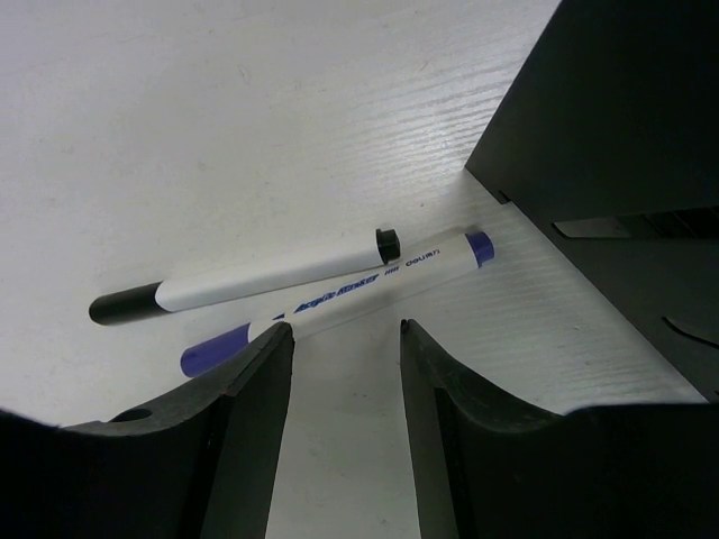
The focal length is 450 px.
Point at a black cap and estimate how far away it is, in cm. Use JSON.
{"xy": [388, 241], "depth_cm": 15.3}
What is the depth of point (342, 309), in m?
0.159
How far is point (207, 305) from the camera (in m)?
0.171
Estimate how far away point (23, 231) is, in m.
0.181
